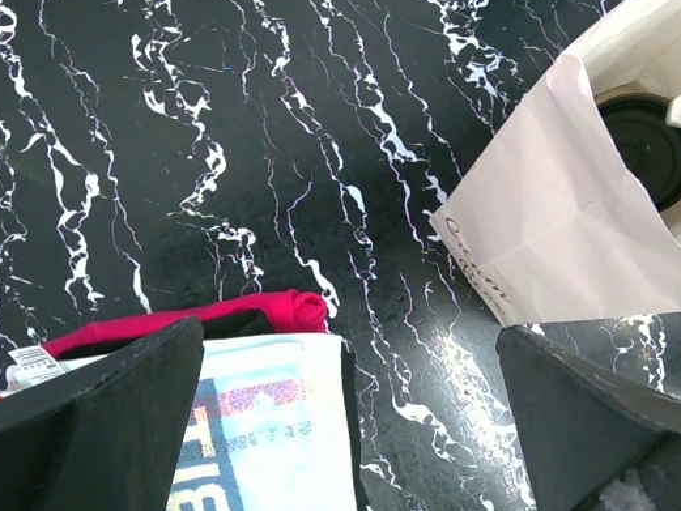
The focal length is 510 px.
(1) 7 inches: is the black-lidded takeout coffee at [648, 147] farther than that from the camera? (yes/no)
Solution: Yes
(2) Compute the depth difference, the black marbled tabletop at [201, 107] minus the open paper bag at [554, 238]. (Unit: inches) Roughly is fine.
Solution: 8 inches
(3) The point at [298, 208] and the point at [49, 158]: distance (inches)? Roughly is fine.
Solution: 9 inches
(4) From this vantage point, how far off is the point at [664, 281] (inches)? Roughly is fine.
Solution: 8 inches
(5) Find the depth of the point at [242, 132]. (Unit: inches) Roughly is fine.
Solution: 18 inches
(6) What's the as-the-crow-flies distance from the black-lidded takeout coffee at [648, 147] to the open paper bag at [554, 238] (inches)? Roughly is fine.
Solution: 6 inches
(7) The black marbled tabletop at [201, 107] to the point at [664, 281], how far (inches)? Roughly is fine.
Solution: 15 inches
(8) quick q: the point at [479, 208] under 20 inches from the cam? (yes/no)
Solution: Yes
